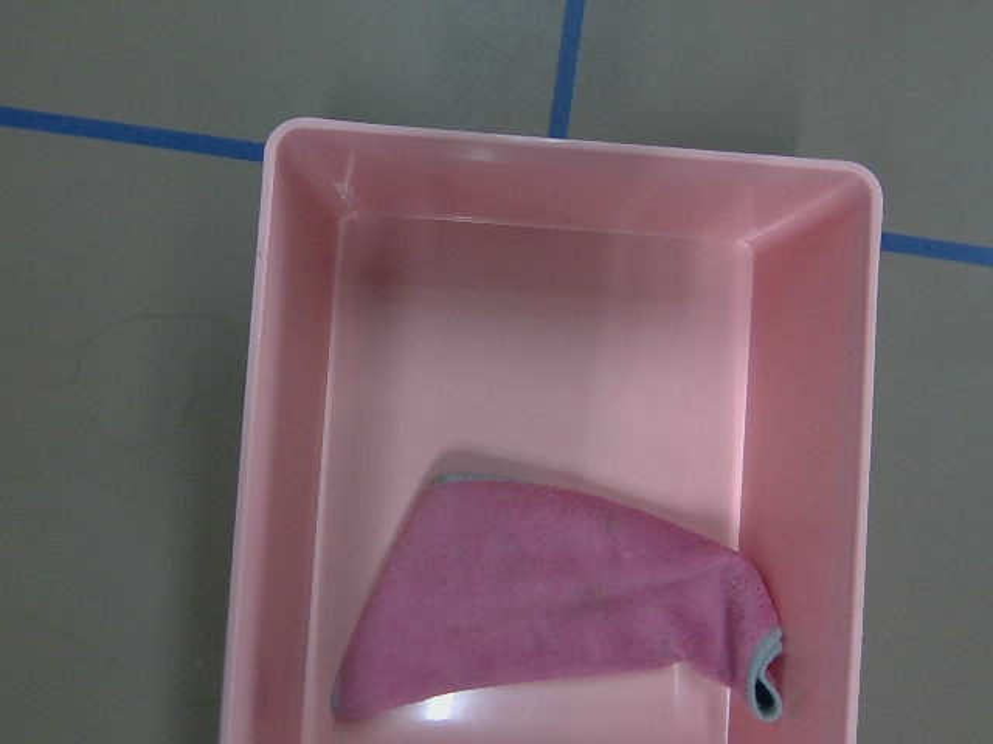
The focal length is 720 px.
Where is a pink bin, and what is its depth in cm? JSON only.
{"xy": [551, 172], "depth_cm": 30.9}
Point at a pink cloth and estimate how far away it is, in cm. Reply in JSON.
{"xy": [559, 606], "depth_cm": 36.0}
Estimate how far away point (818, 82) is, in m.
0.39
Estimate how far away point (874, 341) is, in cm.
28.6
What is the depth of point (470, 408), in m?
0.38
